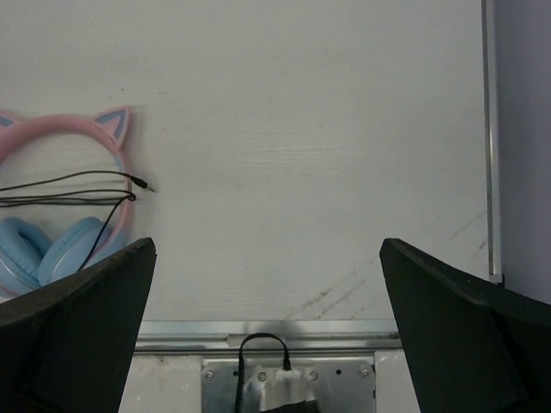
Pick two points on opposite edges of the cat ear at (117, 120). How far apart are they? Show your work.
True size ≈ 3.9 cm
Edges: (106, 132), (129, 108)
Size in the image = √((129 − 106)² + (132 − 108)²) = 33 px
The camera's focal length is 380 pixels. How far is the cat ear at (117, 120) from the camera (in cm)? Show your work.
Distance from the camera = focal length × true size ÷ size in the image = 380 × 3.9 ÷ 33 = 44.9 cm
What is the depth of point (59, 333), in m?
0.082
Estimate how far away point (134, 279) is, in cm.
12.6
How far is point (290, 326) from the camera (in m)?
0.455
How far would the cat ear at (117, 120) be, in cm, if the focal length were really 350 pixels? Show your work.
Distance from the camera = focal length × true size ÷ size in the image = 350 × 3.9 ÷ 33 = 41.4 cm
